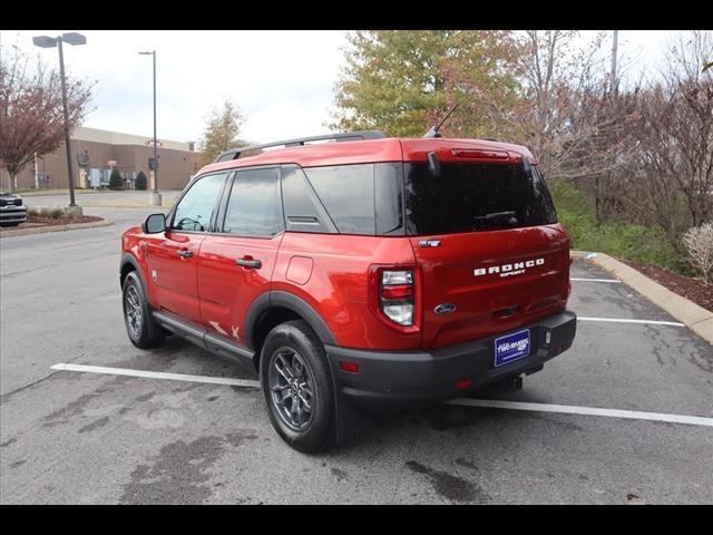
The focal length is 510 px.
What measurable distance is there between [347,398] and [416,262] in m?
0.87

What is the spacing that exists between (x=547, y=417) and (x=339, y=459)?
1526 millimetres

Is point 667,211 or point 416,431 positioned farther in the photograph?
point 667,211

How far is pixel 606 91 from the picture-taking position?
12305 mm

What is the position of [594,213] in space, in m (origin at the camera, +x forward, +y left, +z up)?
(14.49, -6.70, 1.52)

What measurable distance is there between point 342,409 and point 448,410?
1.09 metres

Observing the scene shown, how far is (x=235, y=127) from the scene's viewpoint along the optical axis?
39.4 metres

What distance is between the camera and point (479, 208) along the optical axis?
9.79 feet

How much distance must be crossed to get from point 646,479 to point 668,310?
14.3ft

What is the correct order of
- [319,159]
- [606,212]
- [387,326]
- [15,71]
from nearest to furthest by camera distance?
[387,326], [319,159], [606,212], [15,71]

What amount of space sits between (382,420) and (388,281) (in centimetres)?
127

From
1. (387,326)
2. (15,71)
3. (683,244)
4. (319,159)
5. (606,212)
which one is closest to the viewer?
(387,326)

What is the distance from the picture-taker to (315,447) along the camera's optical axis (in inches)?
119

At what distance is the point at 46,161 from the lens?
178 feet

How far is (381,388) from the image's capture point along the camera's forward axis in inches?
105

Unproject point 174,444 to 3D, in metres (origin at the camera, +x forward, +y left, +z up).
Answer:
(3.26, 1.15, -1.12)

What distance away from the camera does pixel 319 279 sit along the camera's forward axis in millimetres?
2848

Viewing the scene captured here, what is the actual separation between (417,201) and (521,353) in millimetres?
1174

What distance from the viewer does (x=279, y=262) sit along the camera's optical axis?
3.15 metres

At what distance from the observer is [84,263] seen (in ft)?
34.8

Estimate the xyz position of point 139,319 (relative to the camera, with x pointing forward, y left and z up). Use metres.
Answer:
(5.09, 2.14, -0.51)

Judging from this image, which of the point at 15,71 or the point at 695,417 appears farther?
the point at 15,71

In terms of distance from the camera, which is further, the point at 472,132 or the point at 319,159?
the point at 472,132
